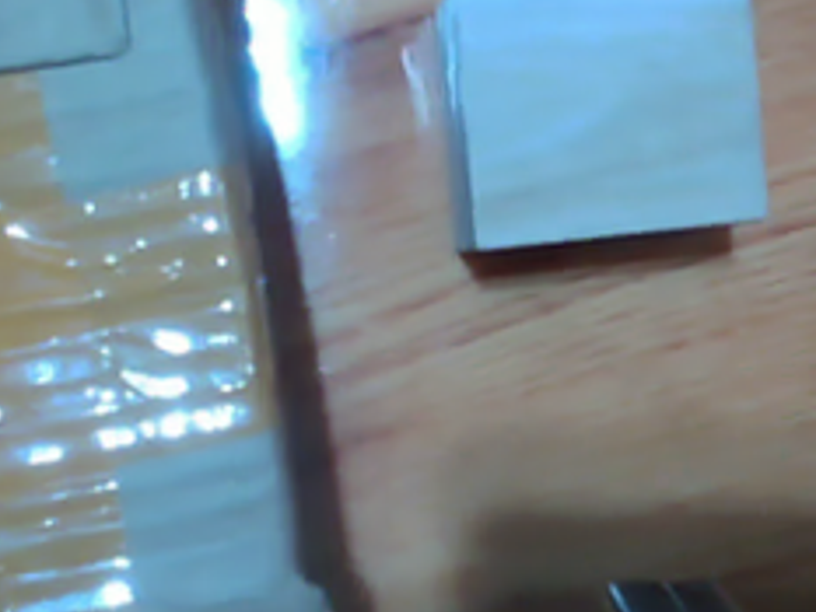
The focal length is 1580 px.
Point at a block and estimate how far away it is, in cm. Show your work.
Position in the image: (597, 47)
Opposite edges: (448, 111), (755, 83)
Span in the image = √((755 − 448)² + (111 − 83)²) = 308 px
Real span ≈ 6.2 cm
Depth = focal length × real span ÷ span in the image = 1580 × 6.2 ÷ 308 = 31.8 cm
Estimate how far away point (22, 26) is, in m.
0.263
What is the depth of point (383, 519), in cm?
37.7
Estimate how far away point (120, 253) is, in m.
0.264
